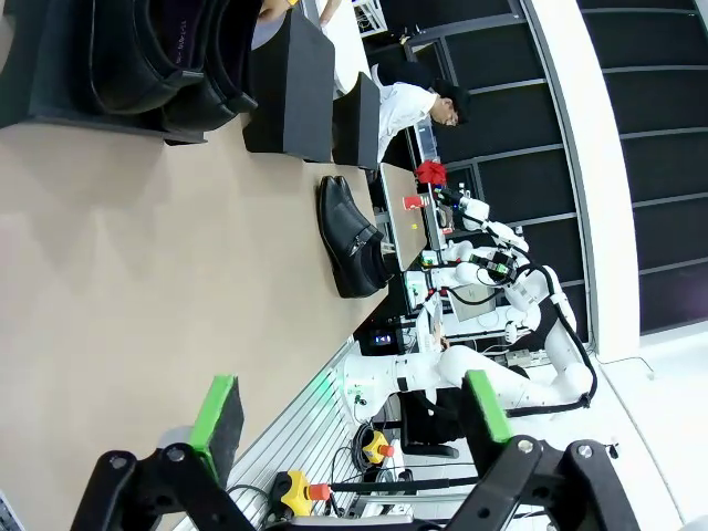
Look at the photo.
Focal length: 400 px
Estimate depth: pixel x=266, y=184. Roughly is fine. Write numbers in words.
sixty-four centimetres

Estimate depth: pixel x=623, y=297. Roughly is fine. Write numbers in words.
three hundred eighty-seven centimetres

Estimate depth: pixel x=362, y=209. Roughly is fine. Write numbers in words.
one hundred sixteen centimetres

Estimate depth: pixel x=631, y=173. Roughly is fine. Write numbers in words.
three hundred sixty-eight centimetres

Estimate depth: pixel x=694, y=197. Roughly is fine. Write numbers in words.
three hundred thirty-nine centimetres

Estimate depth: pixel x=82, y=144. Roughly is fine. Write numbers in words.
thirty centimetres

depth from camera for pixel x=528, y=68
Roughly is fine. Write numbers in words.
three hundred ninety-nine centimetres

